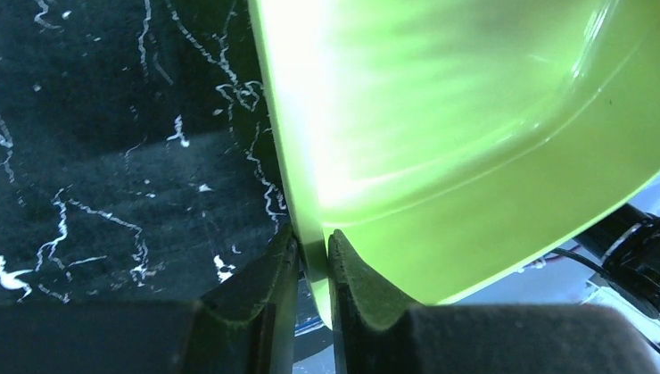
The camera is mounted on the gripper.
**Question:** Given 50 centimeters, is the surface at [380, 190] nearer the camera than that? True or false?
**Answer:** True

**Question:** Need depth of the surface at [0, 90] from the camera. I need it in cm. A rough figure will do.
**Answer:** 13 centimeters

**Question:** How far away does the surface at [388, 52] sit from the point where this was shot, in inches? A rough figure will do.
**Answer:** 7 inches

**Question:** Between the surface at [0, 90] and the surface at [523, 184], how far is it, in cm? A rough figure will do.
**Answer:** 27 centimeters

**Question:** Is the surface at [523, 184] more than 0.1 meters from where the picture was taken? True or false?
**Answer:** True

